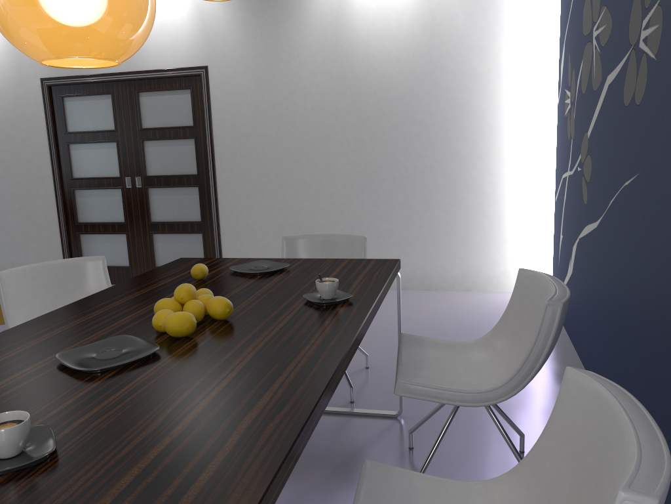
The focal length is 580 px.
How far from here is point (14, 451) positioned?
1.05 m

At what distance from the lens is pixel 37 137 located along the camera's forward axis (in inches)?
228

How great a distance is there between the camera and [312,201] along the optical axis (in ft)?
17.3

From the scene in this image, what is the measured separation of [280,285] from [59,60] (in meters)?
1.16

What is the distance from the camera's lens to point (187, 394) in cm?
131

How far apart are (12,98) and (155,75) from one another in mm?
1588

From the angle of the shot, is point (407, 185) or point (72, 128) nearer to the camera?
point (407, 185)

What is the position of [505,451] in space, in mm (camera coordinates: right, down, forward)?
(729, 855, 2490)

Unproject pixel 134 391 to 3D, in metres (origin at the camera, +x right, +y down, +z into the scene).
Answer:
(-0.46, 0.32, 1.34)

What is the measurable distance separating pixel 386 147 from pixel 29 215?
376 centimetres

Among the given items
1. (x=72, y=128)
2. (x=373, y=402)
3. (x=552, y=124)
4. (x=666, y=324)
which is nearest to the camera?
(x=666, y=324)

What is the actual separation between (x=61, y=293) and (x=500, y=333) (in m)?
2.11

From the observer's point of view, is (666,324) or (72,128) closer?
(666,324)

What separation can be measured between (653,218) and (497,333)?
72cm

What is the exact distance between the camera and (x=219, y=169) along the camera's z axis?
17.8 feet

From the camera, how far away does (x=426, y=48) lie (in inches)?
190

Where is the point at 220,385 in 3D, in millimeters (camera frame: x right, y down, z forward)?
(-267, 310, 1351)

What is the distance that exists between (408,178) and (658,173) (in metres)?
3.07

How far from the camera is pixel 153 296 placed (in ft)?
7.20

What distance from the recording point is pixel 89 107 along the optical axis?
5642 mm

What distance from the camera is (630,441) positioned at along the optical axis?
1.01 metres

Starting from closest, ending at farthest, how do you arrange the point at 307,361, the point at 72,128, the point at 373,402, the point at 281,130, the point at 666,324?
the point at 307,361
the point at 666,324
the point at 373,402
the point at 281,130
the point at 72,128

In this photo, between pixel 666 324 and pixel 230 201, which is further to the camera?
pixel 230 201
